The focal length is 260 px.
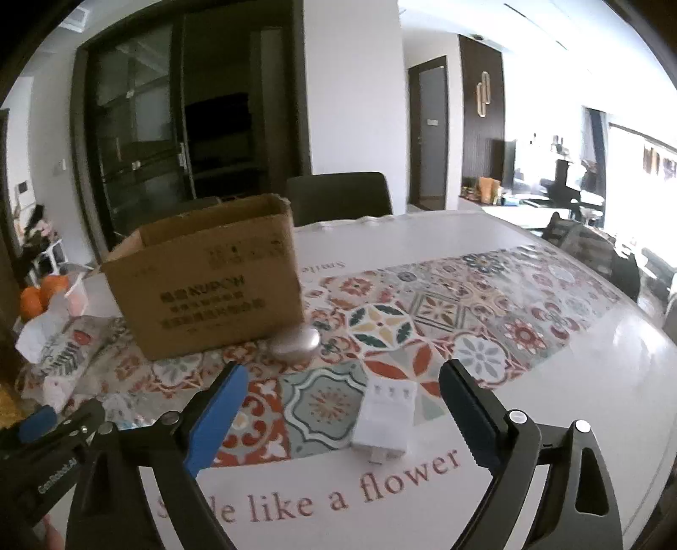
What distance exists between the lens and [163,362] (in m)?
0.279

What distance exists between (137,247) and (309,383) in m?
0.317

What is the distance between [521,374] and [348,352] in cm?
21.2

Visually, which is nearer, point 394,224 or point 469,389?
point 469,389

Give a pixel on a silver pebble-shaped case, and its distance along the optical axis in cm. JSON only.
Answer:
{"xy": [295, 342], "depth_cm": 28.4}

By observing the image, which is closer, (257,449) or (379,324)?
(257,449)

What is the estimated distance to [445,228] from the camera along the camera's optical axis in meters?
0.632

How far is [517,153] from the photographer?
7.599 feet

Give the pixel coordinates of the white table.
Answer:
(613,360)

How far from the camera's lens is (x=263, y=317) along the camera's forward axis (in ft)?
0.990

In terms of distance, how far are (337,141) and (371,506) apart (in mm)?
1543

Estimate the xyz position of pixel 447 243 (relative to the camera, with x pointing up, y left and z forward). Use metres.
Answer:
(0.107, -0.238, 0.550)

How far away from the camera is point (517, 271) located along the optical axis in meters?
0.439

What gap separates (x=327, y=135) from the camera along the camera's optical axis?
4.173 ft

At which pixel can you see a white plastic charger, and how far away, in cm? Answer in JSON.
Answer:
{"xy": [386, 413], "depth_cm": 21.0}

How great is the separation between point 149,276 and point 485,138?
3.147 metres

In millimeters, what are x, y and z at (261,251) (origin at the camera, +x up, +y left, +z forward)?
(42, 84, 260)

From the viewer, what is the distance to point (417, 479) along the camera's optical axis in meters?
0.167

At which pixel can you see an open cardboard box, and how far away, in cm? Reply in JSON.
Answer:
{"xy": [211, 279], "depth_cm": 25.4}

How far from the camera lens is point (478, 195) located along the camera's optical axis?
232.2 centimetres

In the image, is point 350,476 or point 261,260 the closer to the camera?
point 350,476
